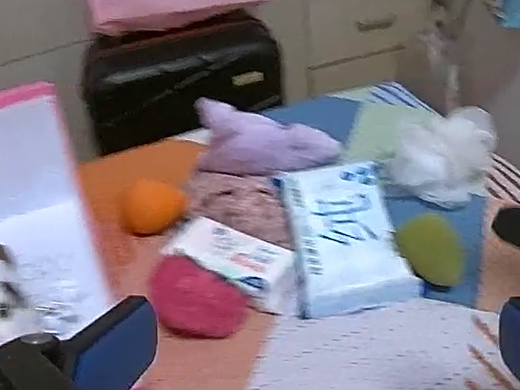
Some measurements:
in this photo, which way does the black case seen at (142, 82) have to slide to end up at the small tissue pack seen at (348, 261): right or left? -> Right
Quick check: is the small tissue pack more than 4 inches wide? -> Nope
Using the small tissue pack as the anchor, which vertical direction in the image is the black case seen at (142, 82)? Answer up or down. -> Up
